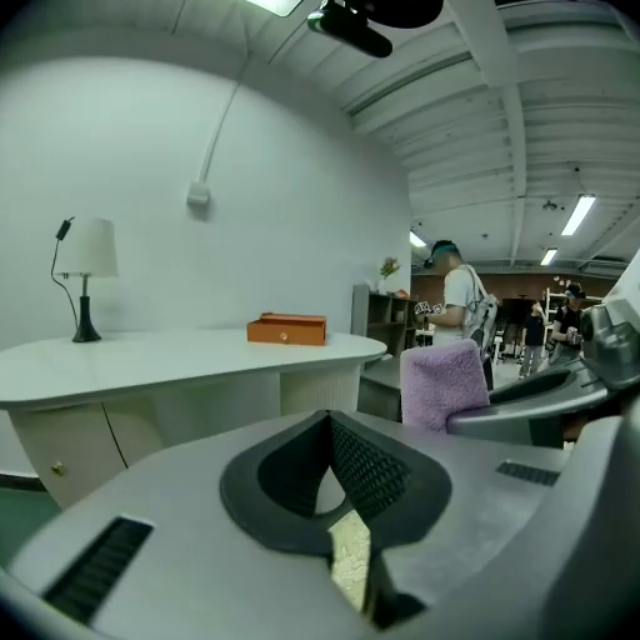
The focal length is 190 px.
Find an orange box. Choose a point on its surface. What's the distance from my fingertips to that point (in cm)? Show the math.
Where the fingertips would meet: pixel (339, 406), depth ≈ 11.0 cm
Orange box: pixel (286, 329), depth ≈ 55.3 cm
Ahead = object depth − fingertip depth = 55.3 − 11.0 = 44.3 cm
Right of the fingertips ≈ -12.6 cm
Down from the fingertips ≈ -2.3 cm
Distance = √(ahead² + right² + down²) = √(44.3² + (-12.6)² + (-2.3)²) = 46.1 cm
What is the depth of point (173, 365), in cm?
30.3
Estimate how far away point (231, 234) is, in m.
0.758
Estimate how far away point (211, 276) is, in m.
0.728
